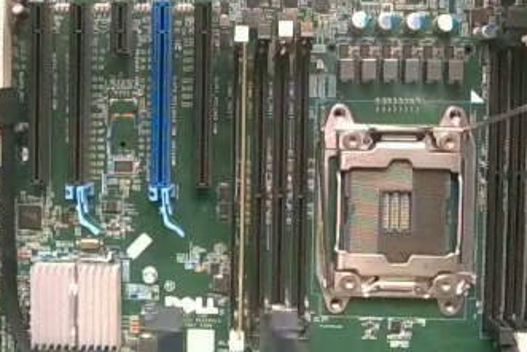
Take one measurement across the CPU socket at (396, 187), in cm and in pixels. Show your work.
True size: about 8.3 cm
Opposite edges: (395, 296), (397, 125)
Size in pixels = sqrt((397 - 395)^2 + (296 - 125)^2) = 171 px
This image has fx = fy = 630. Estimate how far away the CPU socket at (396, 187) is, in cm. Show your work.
Distance = focal length * true size / size in pixels = 630 * 8.3 / 171 = 30.6 cm
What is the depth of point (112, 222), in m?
0.32
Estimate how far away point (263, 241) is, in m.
0.31
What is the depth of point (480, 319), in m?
0.31
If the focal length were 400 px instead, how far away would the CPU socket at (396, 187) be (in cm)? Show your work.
Distance = focal length * true size / size in pixels = 400 * 8.3 / 171 = 19.4 cm
